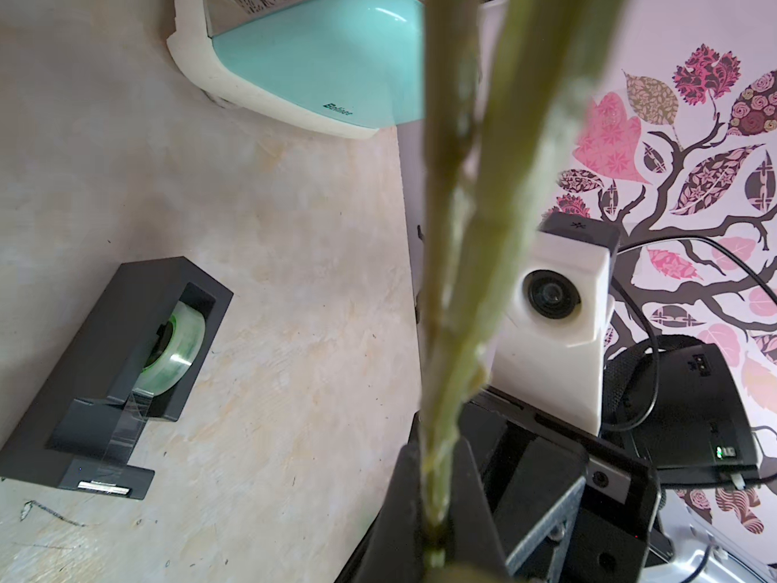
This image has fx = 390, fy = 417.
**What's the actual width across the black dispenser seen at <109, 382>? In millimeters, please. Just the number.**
69

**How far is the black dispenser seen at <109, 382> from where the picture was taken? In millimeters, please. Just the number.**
190

